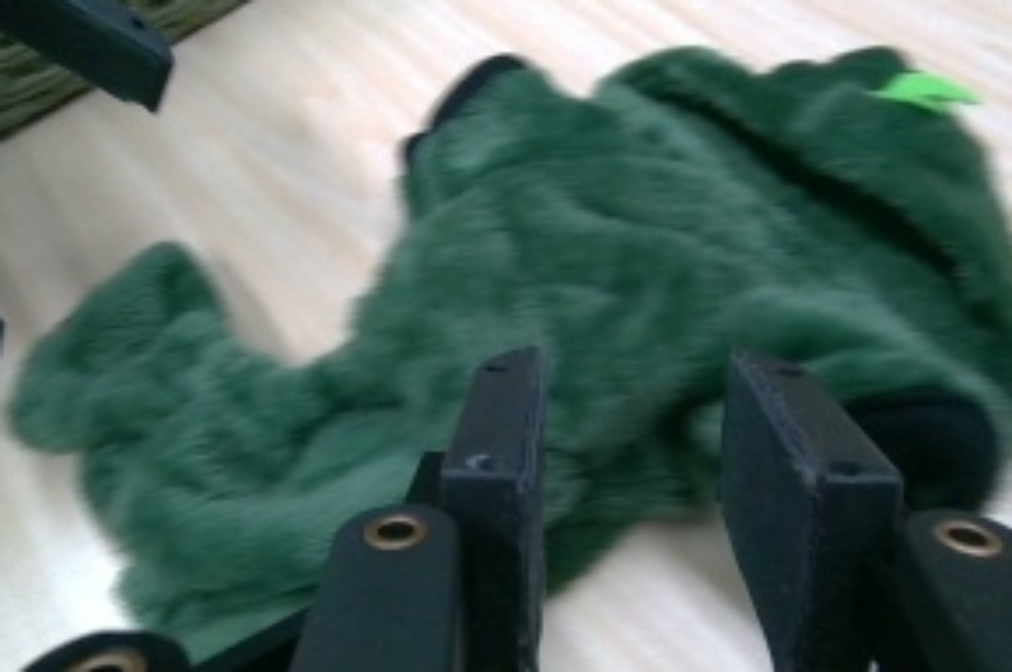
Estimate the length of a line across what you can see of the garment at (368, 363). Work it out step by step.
Real size: about 24.8 cm
Edges: (16, 436), (1011, 231)
Apparent size = sqrt((1011 - 16)^2 + (436 - 231)^2) = 1016 px
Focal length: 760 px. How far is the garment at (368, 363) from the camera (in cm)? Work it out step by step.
Distance from the camera = focal length * real size / apparent size = 760 * 24.8 / 1016 = 18.6 cm
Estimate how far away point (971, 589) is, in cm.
6.0
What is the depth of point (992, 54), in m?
0.251
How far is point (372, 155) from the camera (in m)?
0.257
